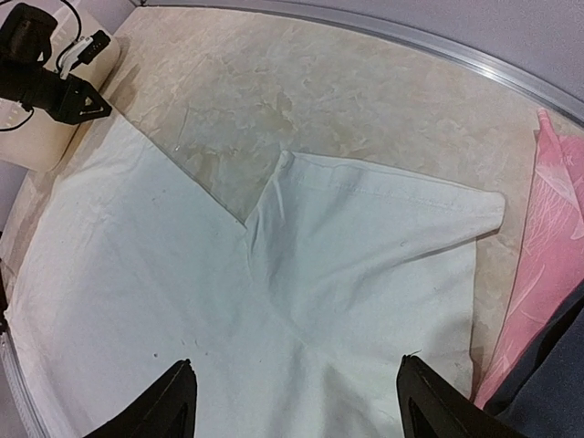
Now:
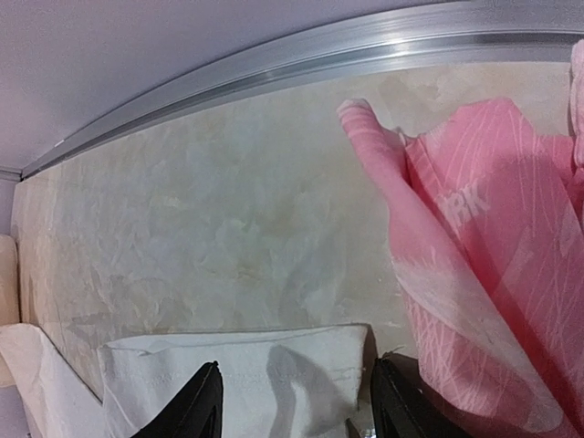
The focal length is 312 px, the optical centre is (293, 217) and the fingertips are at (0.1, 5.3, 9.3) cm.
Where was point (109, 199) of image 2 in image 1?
[333, 62]
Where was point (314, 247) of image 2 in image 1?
[492, 153]
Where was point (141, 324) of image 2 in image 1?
[337, 145]
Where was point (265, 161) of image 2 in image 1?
[479, 106]
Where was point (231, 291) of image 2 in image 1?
[436, 151]
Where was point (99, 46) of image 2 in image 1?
out of view
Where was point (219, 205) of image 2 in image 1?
[446, 110]
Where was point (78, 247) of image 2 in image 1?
[263, 76]
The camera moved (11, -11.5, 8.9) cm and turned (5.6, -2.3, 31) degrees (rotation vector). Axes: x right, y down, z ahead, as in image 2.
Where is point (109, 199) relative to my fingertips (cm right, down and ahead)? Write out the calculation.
In image 1: (333, 62)
Lens distortion: too large to triangulate
Depth by eye ~ 20.6 cm
Right of the camera ~ -13.8 cm
Down from the camera ~ -1.4 cm
From the fingertips = (right, down, depth) - fingertips = (-13.8, -1.4, 20.6) - (0.1, 5.3, 9.3) = (-13.9, -6.7, 11.3) cm
Between the fingers? no
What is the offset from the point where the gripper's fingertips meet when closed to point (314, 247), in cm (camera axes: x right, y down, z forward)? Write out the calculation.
In image 1: (492, 153)
Lens distortion: too large to triangulate
Depth by eye ~ 11.5 cm
Right of the camera = (x - centre x) * depth / focal length = (314 - 293) * 11.5 / 312 = 0.8 cm
Down from the camera = (y - centre y) * depth / focal length = (247 - 217) * 11.5 / 312 = 1.1 cm
From the fingertips = (right, down, depth) - fingertips = (0.8, 1.1, 11.5) - (0.1, 5.3, 9.3) = (0.7, -4.2, 2.2) cm
Between the fingers? no
